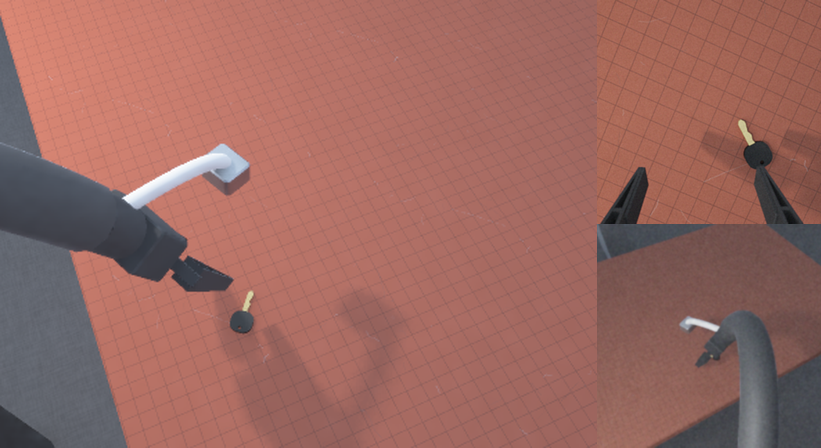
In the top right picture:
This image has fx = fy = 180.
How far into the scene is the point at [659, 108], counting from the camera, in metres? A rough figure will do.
0.17m

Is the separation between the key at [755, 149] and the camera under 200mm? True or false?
true

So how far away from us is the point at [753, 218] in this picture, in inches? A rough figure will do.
7in

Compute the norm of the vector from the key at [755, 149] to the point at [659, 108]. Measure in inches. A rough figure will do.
4in

